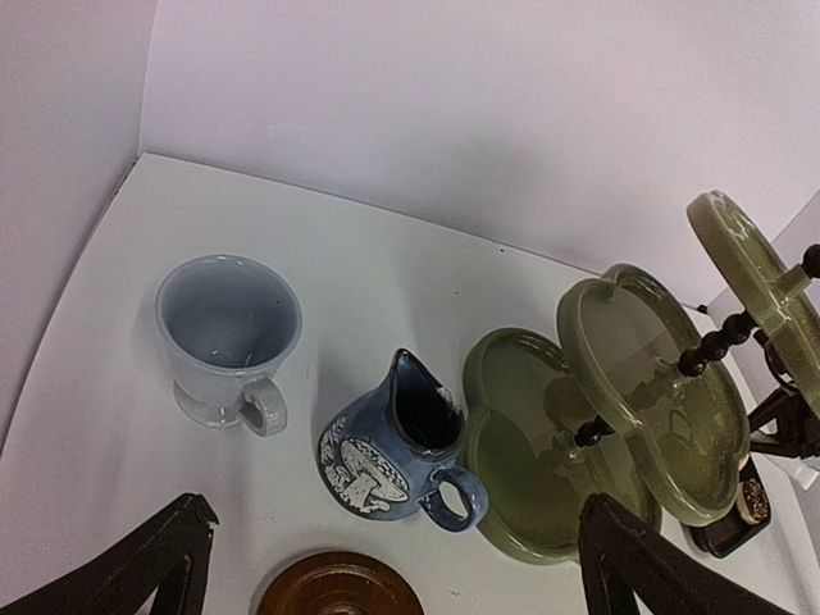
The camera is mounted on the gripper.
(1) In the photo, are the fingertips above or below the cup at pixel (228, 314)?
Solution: Below
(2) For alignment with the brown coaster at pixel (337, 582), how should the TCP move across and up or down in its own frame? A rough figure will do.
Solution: Left: 4 centimeters and down: 17 centimeters
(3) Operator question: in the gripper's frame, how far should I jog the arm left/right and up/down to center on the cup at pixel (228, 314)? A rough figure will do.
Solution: Left: 11 centimeters and down: 4 centimeters
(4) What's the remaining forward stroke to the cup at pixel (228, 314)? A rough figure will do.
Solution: Approximately 19 centimeters
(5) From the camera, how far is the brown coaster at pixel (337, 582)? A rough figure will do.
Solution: Approximately 23 centimeters
